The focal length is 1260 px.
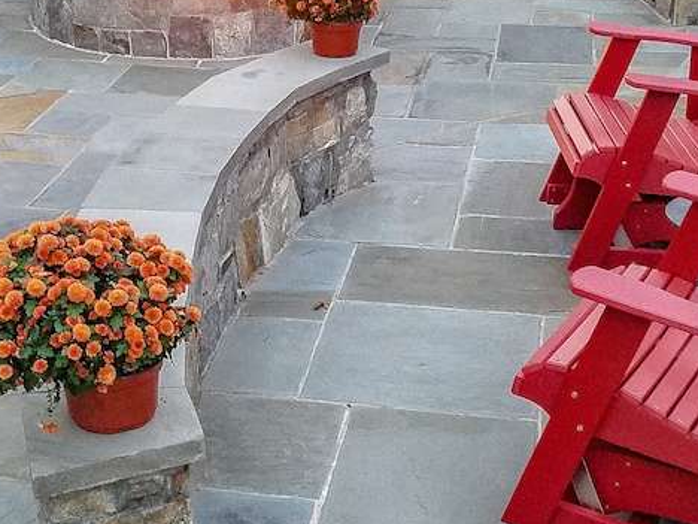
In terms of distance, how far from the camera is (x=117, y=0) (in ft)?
21.0

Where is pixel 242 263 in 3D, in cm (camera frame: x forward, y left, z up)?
(406, 35, 0)

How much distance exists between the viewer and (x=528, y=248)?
173 inches

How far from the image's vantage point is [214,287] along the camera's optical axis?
3.60m

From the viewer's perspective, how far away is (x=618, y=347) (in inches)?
101

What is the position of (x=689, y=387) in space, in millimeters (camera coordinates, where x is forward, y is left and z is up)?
(2753, -721, -265)

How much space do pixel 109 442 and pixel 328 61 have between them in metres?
2.57

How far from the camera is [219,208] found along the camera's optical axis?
3.62 m

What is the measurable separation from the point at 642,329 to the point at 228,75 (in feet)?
7.77

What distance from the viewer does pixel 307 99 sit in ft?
14.6

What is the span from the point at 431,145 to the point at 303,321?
171 centimetres

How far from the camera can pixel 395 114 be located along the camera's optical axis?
18.9 ft

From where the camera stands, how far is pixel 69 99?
19.0 ft

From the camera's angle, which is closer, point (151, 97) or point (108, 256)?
point (108, 256)

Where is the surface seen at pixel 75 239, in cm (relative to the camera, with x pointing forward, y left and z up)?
(235, 52, 4)

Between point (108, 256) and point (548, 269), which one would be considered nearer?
point (108, 256)

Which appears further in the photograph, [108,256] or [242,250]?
[242,250]

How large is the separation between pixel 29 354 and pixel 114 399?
0.18 meters

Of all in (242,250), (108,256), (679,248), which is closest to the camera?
(108,256)

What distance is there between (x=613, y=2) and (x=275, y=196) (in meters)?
4.03

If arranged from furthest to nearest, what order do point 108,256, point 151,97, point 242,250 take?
point 151,97
point 242,250
point 108,256

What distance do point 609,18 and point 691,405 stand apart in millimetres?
4912

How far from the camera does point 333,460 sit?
10.4ft
